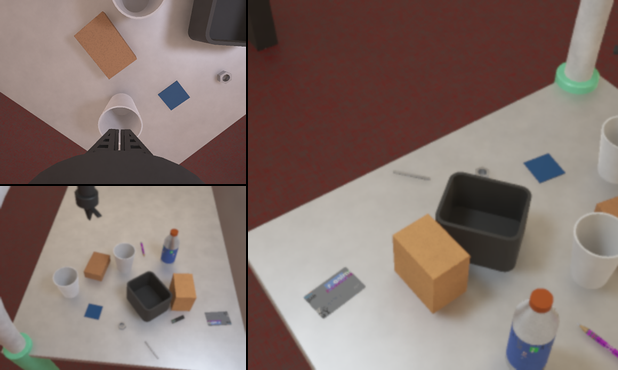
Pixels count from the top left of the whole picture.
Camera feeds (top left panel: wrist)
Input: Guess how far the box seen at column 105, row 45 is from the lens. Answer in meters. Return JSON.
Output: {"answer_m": 0.344}
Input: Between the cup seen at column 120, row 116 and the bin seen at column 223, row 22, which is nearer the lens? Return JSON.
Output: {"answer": "bin"}
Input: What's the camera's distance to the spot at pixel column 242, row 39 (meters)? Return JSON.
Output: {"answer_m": 0.371}
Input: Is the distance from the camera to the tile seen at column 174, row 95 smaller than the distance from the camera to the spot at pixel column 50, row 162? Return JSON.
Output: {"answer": true}
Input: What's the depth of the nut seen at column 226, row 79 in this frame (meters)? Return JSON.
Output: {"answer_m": 0.401}
